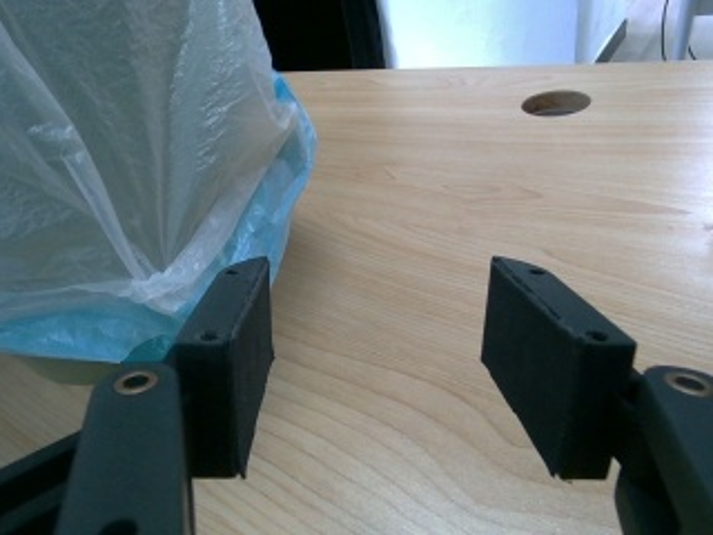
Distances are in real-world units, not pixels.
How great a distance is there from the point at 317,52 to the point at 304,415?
5.376ft

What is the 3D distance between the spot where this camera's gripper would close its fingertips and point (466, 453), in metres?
0.09

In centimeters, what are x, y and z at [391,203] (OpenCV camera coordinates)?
(2.2, -4.1, 31.1)

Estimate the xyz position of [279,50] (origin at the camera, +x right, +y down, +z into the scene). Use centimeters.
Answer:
(-26.7, -75.2, 166.1)

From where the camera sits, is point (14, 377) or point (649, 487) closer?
point (649, 487)

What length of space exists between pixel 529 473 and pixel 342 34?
1.63 meters

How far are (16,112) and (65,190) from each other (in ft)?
0.08

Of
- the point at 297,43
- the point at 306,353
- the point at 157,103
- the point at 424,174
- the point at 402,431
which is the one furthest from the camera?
the point at 297,43

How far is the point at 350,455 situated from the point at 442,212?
0.16 metres

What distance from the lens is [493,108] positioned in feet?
1.30

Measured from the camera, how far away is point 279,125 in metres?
0.20

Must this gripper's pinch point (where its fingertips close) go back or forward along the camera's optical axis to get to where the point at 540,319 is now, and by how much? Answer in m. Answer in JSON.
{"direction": "back", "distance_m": 0.031}

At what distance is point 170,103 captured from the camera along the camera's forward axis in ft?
0.52

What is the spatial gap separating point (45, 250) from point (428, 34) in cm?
186.2

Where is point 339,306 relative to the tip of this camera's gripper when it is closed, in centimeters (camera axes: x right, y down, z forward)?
(-1.3, 1.3, 13.4)

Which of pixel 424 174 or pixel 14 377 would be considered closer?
pixel 14 377

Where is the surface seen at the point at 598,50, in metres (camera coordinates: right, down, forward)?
(0.888, -0.799, 1.805)

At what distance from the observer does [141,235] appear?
156 mm

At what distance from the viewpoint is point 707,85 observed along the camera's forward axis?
0.35 m

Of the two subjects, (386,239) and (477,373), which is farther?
(386,239)

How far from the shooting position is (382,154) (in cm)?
36.9

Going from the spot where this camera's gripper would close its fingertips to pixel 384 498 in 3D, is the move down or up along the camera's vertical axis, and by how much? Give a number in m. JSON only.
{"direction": "down", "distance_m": 0.073}

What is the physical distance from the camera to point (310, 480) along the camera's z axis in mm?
175

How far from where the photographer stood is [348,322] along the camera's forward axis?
23.6cm

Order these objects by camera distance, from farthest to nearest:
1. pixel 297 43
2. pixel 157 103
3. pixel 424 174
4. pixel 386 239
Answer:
pixel 297 43 → pixel 424 174 → pixel 386 239 → pixel 157 103

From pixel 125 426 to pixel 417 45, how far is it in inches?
77.47

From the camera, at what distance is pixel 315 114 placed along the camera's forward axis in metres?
0.47
